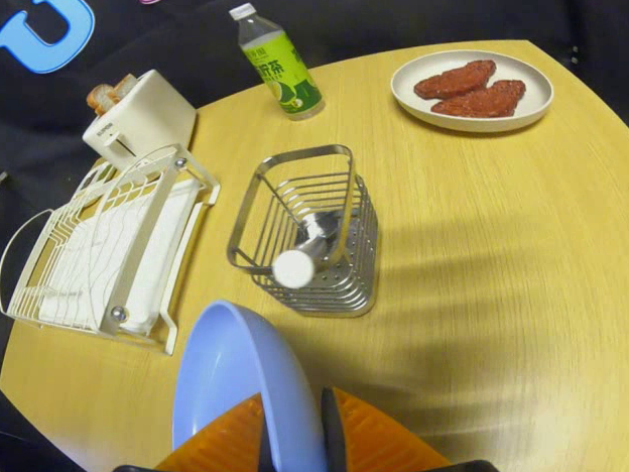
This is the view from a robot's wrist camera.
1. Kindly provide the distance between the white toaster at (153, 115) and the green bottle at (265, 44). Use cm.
Around 22 centimetres.
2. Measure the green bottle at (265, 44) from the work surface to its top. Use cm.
Around 20 centimetres.
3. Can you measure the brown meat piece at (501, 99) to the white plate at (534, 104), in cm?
Around 4 centimetres.
